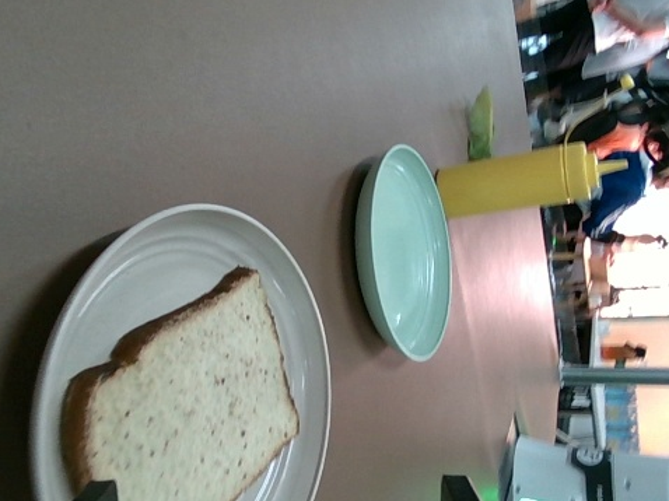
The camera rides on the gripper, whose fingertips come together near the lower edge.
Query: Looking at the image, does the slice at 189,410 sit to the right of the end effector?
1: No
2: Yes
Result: 1
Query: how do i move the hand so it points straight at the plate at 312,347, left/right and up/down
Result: right by 0.7 centimeters and up by 0.4 centimeters
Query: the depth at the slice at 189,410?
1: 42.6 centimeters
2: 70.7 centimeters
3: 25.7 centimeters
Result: 3
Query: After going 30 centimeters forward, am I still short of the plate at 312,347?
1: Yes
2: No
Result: 2
